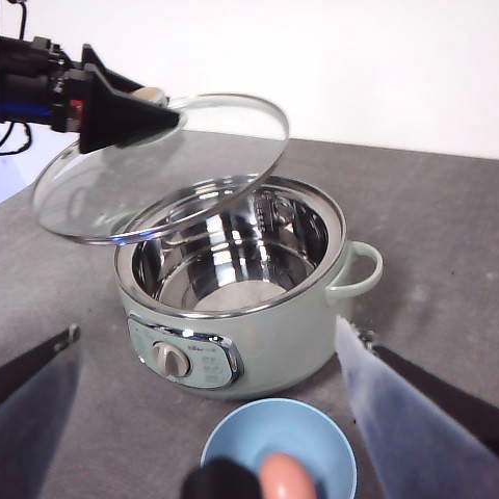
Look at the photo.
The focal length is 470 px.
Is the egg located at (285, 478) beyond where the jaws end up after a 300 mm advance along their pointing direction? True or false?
false
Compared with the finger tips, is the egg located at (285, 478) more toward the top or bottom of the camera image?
bottom
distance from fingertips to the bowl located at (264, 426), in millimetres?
313
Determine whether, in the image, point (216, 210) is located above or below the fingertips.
above
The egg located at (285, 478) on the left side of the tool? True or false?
false
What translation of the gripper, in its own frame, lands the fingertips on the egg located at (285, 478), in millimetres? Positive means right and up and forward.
56, -230, 164
